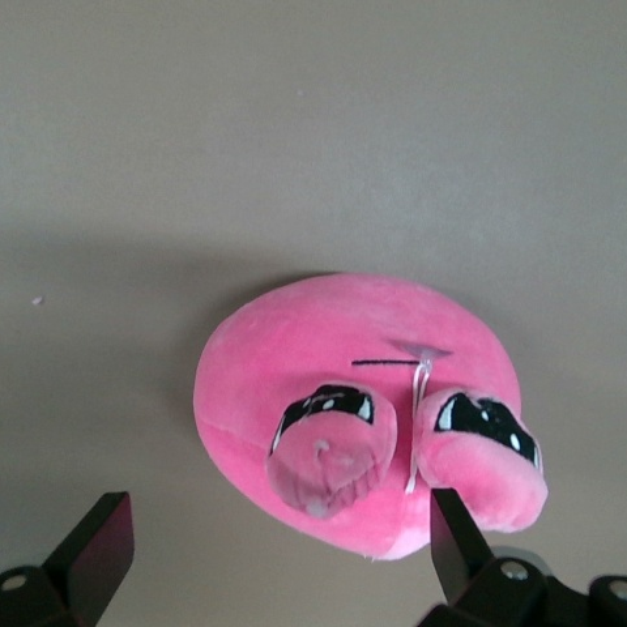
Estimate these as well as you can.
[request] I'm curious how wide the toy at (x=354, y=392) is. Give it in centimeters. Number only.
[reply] 17.1
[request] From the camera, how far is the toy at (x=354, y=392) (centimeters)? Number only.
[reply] 20.6
